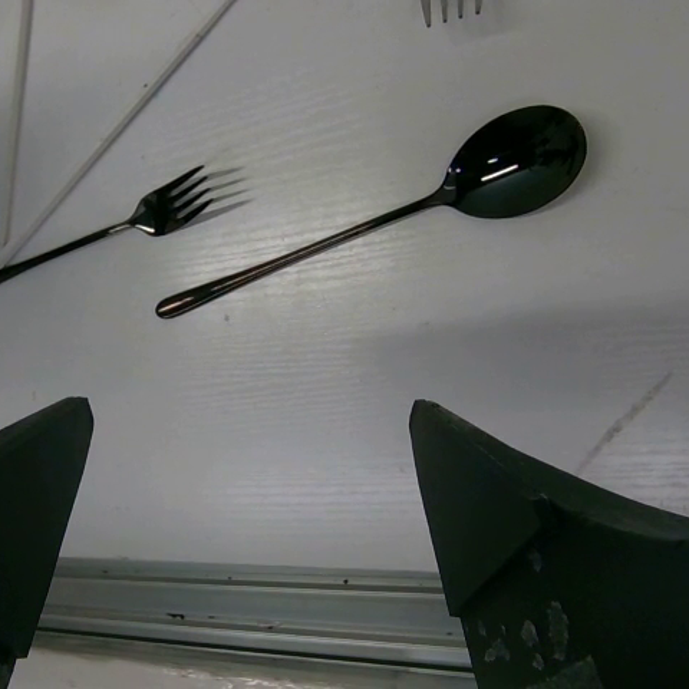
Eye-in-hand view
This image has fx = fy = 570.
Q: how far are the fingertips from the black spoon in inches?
5.7 inches.
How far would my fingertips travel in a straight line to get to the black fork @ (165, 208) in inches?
6.8 inches.
